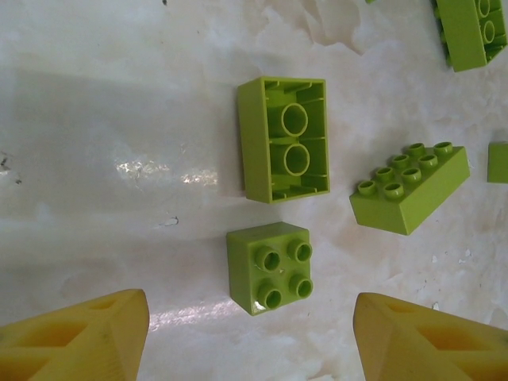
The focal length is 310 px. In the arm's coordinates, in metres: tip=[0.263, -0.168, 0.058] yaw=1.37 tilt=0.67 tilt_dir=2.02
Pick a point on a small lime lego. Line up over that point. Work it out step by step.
Small lime lego: pixel (268, 266)
Where the gripper would land: (193, 266)
Gap right in the image: about 0.023 m
Gap up in the image: about 0.003 m
Image right, in the arm's axes = (cos(yaw), sin(yaw)) = (cos(1.37), sin(1.37)) = (0.199, 0.980)
Image up, in the arm's axes = (-sin(yaw), cos(yaw)) = (-0.980, 0.199)
Move = gap right * image right + gap up * image up = 0.023 * (0.199, 0.980) + 0.003 * (-0.980, 0.199) = (0.002, 0.023) m
Target = tip + move = (0.263, -0.168) + (0.002, 0.023) = (0.265, -0.145) m
Distance to move = sqrt(0.002^2 + 0.023^2) = 0.023 m
Lined up already (within 0.02 m)? 0.023 >= 0.02, so no
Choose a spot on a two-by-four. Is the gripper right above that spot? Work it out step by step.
Two-by-four: pixel (409, 186)
Where the gripper would land: (193, 266)
Gap right in the image: about 0.103 m
Gap up in the image: about 0.033 m
Image right, in the arm's axes = (cos(yaw), sin(yaw)) = (cos(1.37), sin(1.37)) = (0.199, 0.980)
Image up, in the arm's axes = (-sin(yaw), cos(yaw)) = (-0.980, 0.199)
Move = gap right * image right + gap up * image up = 0.103 * (0.199, 0.980) + 0.033 * (-0.980, 0.199) = (-0.012, 0.108) m
Target = tip + move = (0.263, -0.168) + (-0.012, 0.108) = (0.251, -0.060) m
Distance to move = sqrt((-0.012)^2 + 0.108^2) = 0.109 m
Lined up (within 0.02 m)? 0.109 >= 0.02, so no
